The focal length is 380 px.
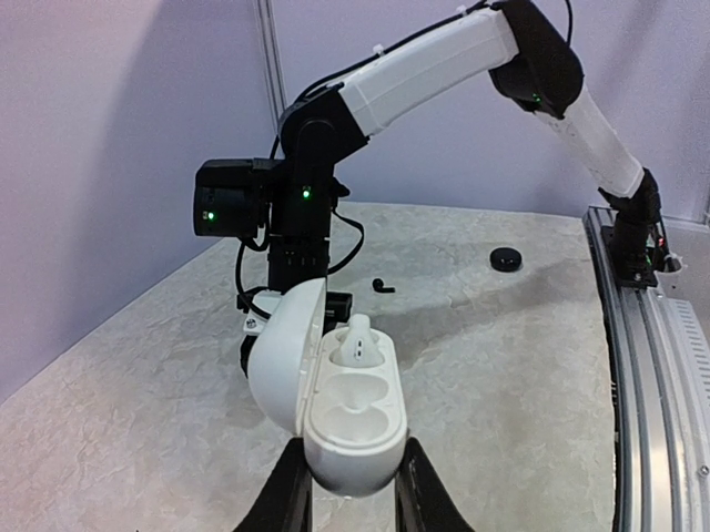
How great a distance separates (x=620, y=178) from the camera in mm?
396

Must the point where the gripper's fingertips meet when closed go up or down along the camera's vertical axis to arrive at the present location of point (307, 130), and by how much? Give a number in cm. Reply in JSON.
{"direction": "up", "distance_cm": 15.6}

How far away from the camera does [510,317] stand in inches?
16.93

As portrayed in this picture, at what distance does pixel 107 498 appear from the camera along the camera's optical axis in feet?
0.831

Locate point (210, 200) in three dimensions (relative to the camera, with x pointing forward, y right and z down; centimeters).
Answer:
(30.5, -12.2, -5.1)

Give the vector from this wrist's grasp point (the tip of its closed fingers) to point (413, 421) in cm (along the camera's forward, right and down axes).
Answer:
(22.8, 5.5, 9.5)

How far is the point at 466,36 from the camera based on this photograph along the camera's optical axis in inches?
11.31

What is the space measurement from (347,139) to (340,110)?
2.5cm

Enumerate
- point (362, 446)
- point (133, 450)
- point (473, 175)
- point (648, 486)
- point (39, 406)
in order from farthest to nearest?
point (473, 175) → point (39, 406) → point (133, 450) → point (648, 486) → point (362, 446)

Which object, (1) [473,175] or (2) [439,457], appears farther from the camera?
(1) [473,175]

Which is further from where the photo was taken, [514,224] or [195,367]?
[514,224]

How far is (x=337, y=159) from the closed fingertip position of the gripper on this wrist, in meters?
0.252

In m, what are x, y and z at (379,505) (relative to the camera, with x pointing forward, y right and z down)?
(0.249, 0.021, 0.190)

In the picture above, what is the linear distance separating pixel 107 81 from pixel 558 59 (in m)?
0.651

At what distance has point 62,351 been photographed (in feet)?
1.558

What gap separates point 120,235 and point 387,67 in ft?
1.724

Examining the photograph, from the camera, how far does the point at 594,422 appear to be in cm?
27.4

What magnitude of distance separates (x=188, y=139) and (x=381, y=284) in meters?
0.480

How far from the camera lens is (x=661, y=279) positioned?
0.430 metres

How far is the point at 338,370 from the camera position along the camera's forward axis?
0.098 meters

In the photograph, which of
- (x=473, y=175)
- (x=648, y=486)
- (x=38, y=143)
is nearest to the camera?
(x=648, y=486)

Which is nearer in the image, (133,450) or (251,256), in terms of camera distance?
(133,450)

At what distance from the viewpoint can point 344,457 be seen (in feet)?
0.232

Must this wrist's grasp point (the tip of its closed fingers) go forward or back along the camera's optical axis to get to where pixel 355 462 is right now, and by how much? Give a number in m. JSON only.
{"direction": "back", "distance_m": 0.022}

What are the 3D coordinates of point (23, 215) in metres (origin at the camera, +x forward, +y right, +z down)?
(0.406, -0.482, -0.065)

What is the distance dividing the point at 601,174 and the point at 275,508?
1.632 ft

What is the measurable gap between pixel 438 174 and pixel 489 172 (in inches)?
4.56
